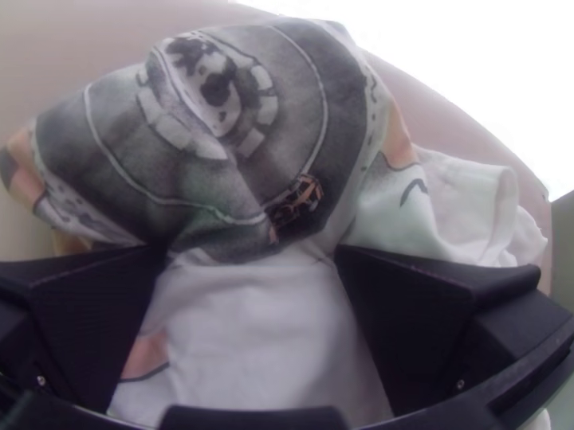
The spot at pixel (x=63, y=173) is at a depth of 0.065 m.
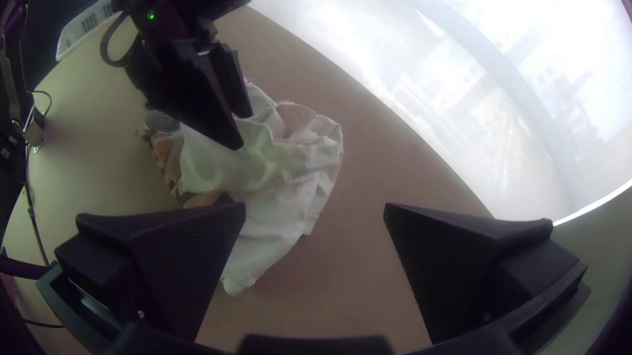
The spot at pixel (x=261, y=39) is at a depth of 0.459 m.
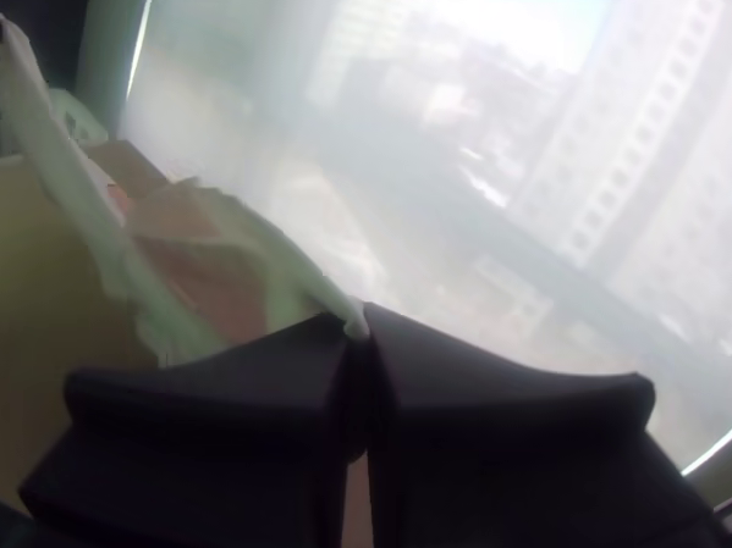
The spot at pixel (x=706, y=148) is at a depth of 0.474 m.
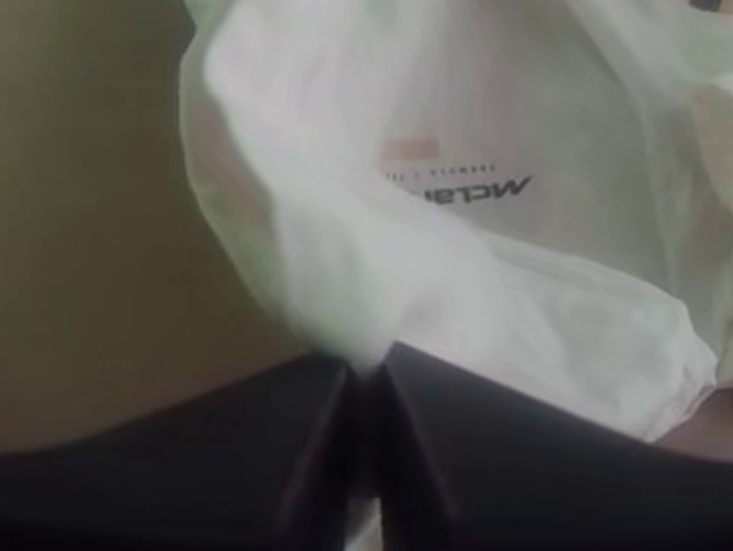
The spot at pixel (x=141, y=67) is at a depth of 0.315 m.
